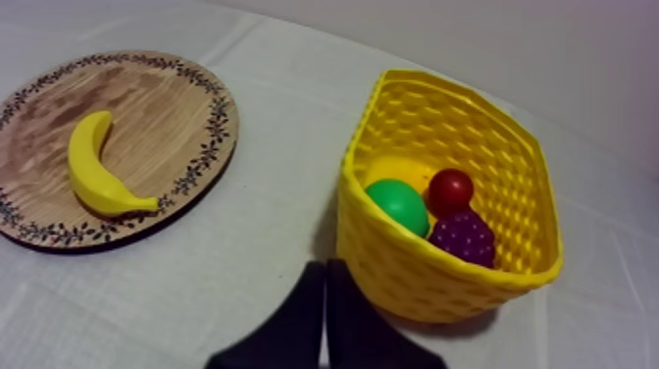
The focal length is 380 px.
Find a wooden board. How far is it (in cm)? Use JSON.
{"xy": [170, 143], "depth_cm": 34.4}
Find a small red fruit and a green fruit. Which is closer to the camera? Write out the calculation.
Small red fruit: at (451, 184), depth: about 35.5 cm
Green fruit: at (392, 193), depth: about 29.6 cm
Compare the depths: 29.6 < 35.5
Answer: green fruit
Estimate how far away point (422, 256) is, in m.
0.209
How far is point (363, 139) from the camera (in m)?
0.304
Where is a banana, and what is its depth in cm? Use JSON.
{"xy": [101, 191], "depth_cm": 25.0}
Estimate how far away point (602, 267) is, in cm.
38.8
